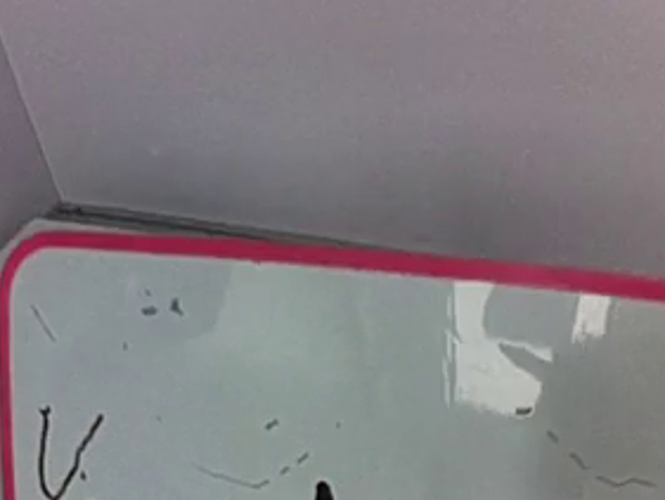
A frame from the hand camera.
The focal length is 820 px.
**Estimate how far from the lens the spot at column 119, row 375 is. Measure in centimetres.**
I'd estimate 26.8 centimetres.

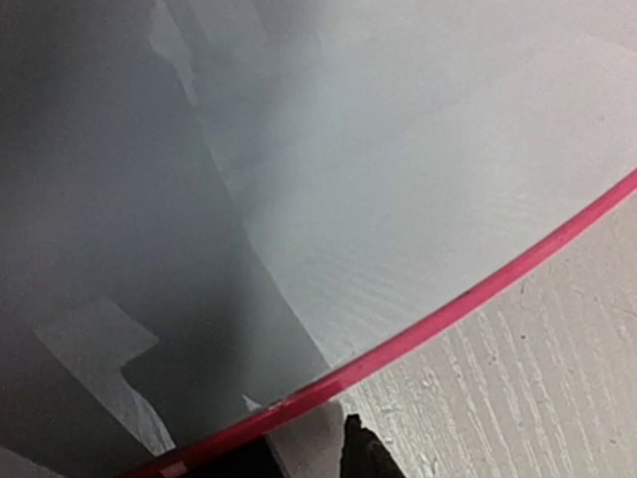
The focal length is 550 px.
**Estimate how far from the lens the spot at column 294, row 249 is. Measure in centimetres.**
I'd estimate 7.4 centimetres.

